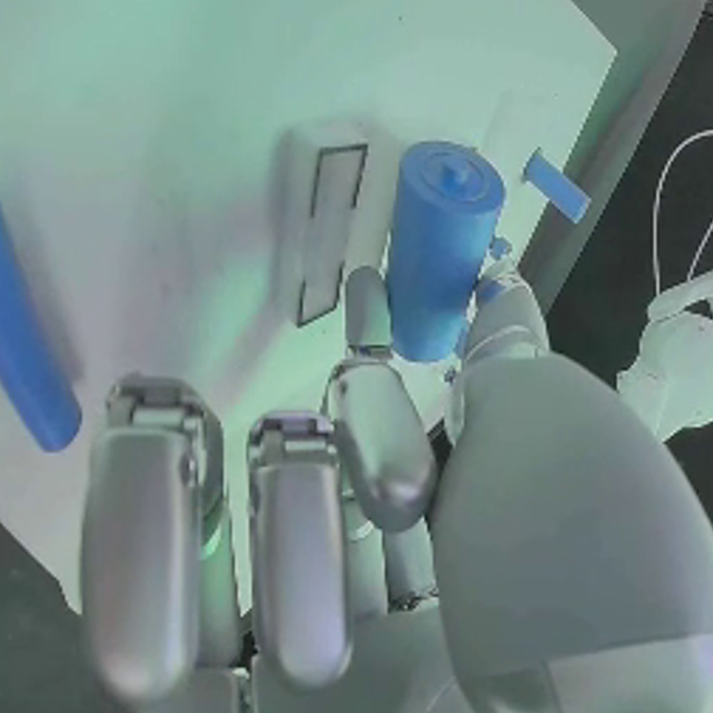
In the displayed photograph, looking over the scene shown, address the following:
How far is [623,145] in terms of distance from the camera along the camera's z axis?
0.416m

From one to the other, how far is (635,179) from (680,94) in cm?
15.1

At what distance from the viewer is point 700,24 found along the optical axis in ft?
1.204

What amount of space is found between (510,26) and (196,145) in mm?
135

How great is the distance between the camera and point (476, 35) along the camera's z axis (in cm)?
12.6

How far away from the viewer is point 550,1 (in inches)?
5.44

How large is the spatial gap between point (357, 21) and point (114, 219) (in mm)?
77

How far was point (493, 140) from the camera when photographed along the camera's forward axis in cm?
17.6

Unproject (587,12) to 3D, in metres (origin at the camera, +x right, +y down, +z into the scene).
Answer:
(0.124, -0.167, 0.162)

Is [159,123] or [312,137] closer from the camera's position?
[159,123]

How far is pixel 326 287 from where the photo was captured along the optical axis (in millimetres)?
139

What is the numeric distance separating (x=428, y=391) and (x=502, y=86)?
0.797 ft

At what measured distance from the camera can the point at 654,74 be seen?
0.337 meters

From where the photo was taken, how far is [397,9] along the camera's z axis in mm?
100

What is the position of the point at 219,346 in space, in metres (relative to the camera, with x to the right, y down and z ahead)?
(-0.049, -0.003, 0.134)

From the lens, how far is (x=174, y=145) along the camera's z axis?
8.4cm

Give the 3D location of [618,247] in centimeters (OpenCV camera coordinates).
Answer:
(47.6, -17.2, 58.3)

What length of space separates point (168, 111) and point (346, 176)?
54 millimetres

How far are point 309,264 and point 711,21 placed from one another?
0.756 m

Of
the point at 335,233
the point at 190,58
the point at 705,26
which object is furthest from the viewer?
the point at 705,26

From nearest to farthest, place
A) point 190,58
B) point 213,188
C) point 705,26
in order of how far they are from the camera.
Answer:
point 190,58, point 213,188, point 705,26

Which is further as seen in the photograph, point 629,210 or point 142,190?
point 629,210
